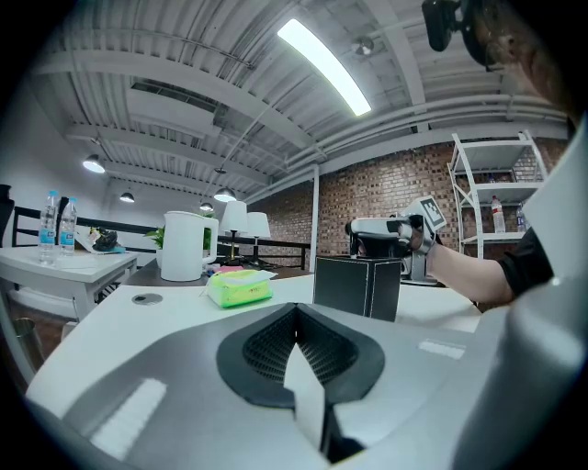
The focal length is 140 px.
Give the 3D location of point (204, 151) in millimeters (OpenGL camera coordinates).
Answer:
(-2232, 2075, -2807)

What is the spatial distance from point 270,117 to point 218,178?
345.1 cm

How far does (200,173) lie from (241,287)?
5.163 metres

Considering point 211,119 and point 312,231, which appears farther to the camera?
point 312,231

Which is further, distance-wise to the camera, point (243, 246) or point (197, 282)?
point (243, 246)

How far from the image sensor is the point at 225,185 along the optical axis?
496.6 cm

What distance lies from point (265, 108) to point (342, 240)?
94.37 inches

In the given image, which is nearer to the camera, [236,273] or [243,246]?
[236,273]

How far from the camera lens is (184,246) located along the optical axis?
40.2 centimetres

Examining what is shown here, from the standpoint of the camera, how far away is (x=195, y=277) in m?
0.428

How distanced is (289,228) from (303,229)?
0.429 meters

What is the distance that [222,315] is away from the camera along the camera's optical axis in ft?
0.708

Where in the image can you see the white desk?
[110,353]

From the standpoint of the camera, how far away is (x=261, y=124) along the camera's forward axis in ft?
7.067

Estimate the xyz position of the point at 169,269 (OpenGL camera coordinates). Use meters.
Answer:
(-0.411, -0.118, -0.360)

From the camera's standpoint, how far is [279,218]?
366.0cm

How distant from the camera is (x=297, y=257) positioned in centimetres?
275.6

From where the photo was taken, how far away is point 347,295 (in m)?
0.165
